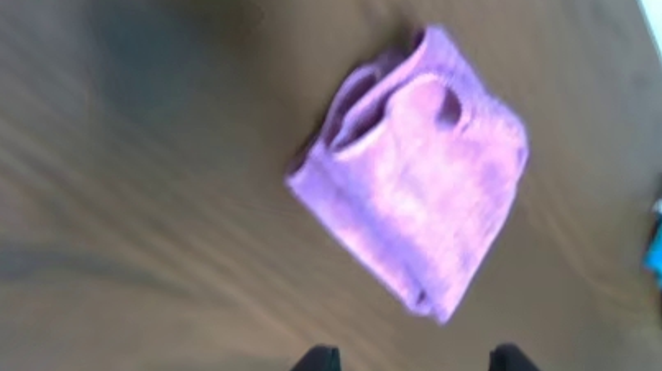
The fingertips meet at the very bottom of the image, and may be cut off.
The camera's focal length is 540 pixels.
**Question:** How far in front of the tool tip does the cloth @ <406, 173> sit along the gripper's axis, ignoring sideways offset?
Options: 32 cm | 19 cm | 56 cm
**Answer:** 19 cm

